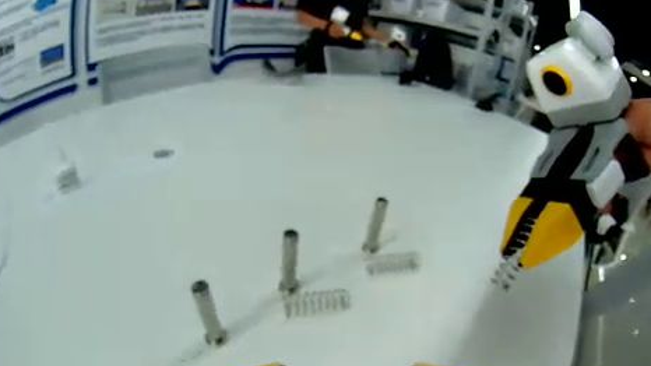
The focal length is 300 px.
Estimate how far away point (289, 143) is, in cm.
49.4
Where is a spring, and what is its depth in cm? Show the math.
Pixel: (320, 302)
Edge pixels: (284, 307), (350, 298)
Apparent size = √((350 - 284)² + (307 - 298)²) = 67 px
Real size ≈ 5.5 cm
Depth = focal length · real size / apparent size = 300 · 5.5 / 67 = 24.6 cm
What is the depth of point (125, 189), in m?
0.317
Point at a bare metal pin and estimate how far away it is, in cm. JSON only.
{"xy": [289, 284], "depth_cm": 23.4}
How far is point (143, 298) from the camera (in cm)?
20.2
